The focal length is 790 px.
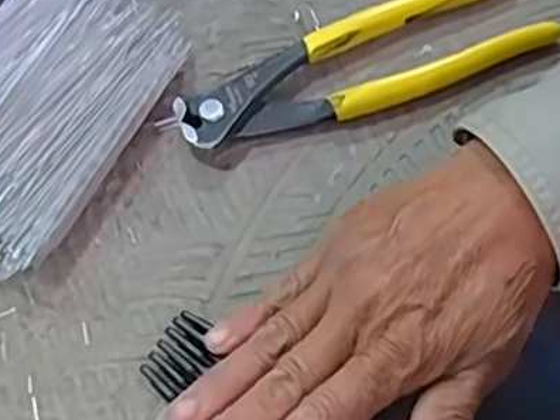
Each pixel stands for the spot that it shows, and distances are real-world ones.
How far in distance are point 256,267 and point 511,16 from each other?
0.16 meters

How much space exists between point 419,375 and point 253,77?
0.15 meters

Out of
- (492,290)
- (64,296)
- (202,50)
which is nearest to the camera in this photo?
(492,290)

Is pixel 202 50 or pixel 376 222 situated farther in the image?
pixel 202 50

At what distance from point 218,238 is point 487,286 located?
0.12m

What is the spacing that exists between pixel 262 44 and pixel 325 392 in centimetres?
16.9

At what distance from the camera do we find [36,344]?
0.32 m

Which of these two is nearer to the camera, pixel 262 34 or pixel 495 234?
pixel 495 234

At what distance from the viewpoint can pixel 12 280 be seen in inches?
13.08

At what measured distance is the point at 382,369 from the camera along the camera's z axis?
26.3 cm

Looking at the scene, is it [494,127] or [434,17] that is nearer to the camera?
[494,127]

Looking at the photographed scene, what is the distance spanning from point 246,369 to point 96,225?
3.81 inches

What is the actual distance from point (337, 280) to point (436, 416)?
0.191ft

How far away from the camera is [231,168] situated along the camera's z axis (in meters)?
0.34

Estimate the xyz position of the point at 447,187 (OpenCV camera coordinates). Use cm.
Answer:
(6.0, -0.8, 28.0)

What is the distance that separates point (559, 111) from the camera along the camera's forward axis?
10.80 inches

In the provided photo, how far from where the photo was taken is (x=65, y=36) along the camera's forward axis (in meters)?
0.36

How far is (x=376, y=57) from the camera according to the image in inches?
13.96

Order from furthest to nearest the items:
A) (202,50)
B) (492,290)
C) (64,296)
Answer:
1. (202,50)
2. (64,296)
3. (492,290)

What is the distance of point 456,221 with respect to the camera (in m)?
0.27

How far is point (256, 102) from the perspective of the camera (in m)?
0.34

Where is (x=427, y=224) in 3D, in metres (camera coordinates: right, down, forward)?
(0.052, 0.005, 0.274)

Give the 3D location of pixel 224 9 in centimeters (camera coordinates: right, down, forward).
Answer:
(-2.5, -9.3, 37.6)
